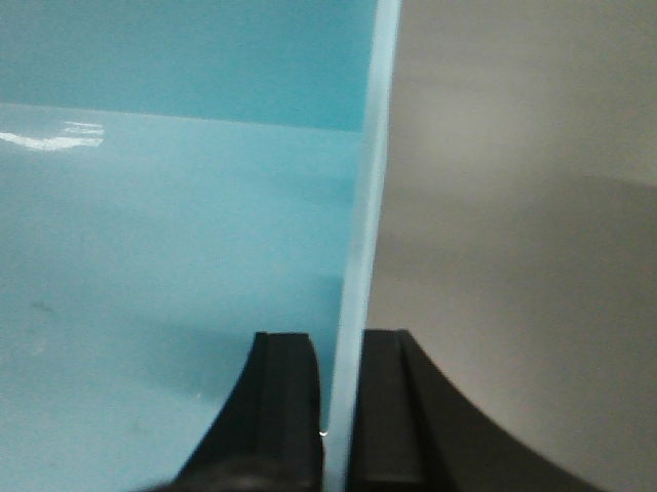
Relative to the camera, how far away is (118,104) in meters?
0.227

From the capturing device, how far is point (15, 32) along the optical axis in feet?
0.690

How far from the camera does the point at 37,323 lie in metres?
0.214

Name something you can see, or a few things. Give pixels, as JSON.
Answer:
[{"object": "light blue bin", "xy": [165, 236]}]

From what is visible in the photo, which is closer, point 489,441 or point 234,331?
point 489,441

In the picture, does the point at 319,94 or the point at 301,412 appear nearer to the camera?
the point at 301,412

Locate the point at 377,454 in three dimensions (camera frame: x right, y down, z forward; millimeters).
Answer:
(8, 35, 79)

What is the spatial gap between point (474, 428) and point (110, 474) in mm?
178

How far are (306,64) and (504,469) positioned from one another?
15.9 cm

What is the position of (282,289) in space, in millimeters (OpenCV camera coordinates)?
(-19, 25, 214)

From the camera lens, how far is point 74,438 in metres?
0.207

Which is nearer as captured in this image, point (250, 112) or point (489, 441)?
point (489, 441)

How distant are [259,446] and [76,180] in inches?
7.15

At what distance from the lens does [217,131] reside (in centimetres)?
22.3

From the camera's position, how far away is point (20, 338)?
212mm

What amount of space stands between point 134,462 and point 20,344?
68 mm

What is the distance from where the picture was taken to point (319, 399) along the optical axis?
0.316 feet

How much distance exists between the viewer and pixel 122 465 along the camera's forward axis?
0.204 metres
